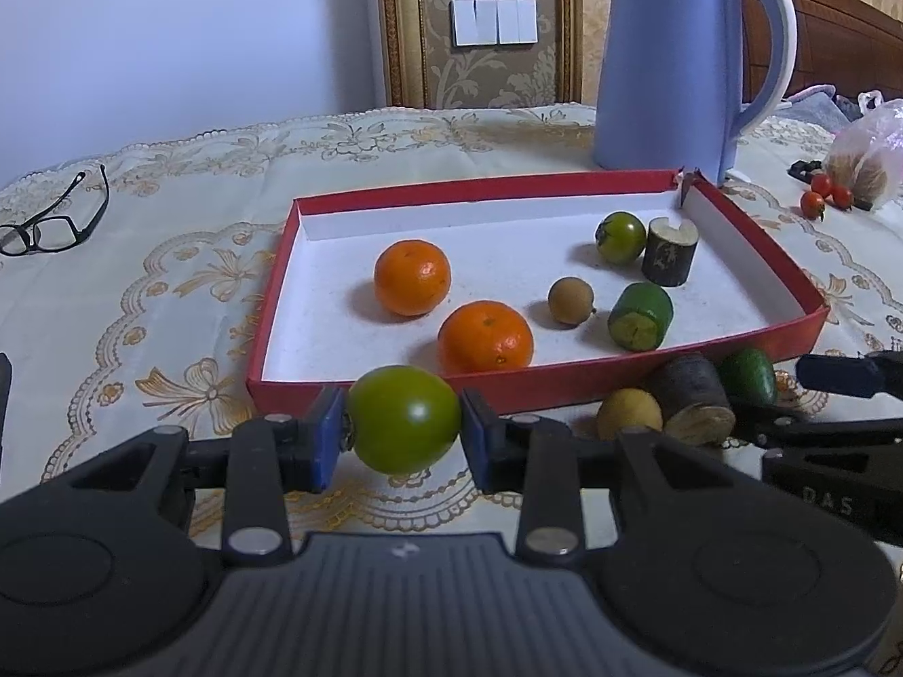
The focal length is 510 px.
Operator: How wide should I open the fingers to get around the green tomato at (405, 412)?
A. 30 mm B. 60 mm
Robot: A
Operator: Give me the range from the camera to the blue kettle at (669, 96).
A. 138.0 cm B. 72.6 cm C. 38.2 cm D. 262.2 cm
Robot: C
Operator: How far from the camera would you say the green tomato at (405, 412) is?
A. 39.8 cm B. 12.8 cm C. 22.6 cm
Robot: B
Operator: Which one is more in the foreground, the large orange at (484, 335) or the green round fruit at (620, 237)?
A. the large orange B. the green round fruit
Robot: A
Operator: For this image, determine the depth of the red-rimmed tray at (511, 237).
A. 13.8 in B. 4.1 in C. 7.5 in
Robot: A
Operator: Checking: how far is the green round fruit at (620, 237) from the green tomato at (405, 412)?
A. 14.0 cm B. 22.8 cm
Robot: B
